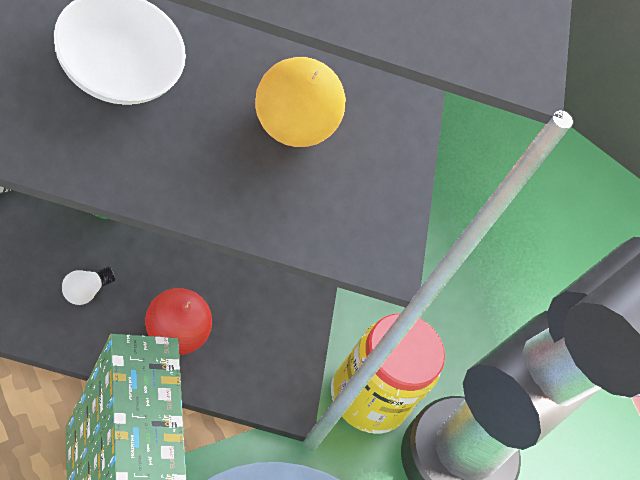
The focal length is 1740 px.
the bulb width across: 0.1 ft
